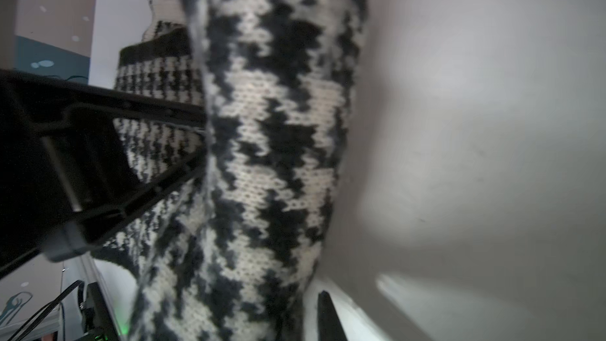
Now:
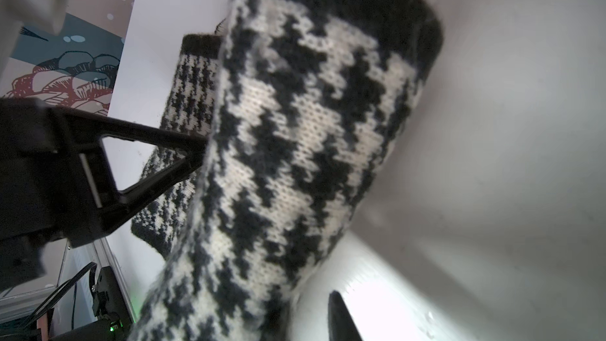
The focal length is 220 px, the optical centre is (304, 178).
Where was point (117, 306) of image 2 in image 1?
[103, 321]
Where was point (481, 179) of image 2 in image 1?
[377, 129]
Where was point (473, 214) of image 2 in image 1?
[374, 167]
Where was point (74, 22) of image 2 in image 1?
[40, 47]
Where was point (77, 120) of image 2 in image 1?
moved
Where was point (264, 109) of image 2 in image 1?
moved
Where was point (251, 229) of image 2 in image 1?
moved
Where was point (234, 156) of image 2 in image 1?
moved
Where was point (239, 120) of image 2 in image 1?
moved
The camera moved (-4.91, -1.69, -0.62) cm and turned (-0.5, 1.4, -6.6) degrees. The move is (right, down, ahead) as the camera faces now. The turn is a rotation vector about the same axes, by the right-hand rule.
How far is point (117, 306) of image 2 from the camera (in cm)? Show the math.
Same point in image 1: (103, 321)
Lens distortion: small, but non-square pixels can throw off triangulation
Depth ≈ 29.5 cm
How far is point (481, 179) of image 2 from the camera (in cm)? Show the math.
Same point in image 1: (377, 129)
Lens distortion: small
With the camera's turn undone = (377, 129) rotated by (0.5, -1.4, 6.6) degrees = (376, 136)
Parallax in x = 376 - 481 = -105 px
Pixels from centre = 376 - 304 = 72 px
Depth = (focal length · move right - pixels from centre · move ahead) / parallax = (220 · (-4.91) - 72 · (-0.62)) / (-105) = (-1080.2 - (-44.64)) / (-105) = -1035.56 / (-105) = 9.9 cm
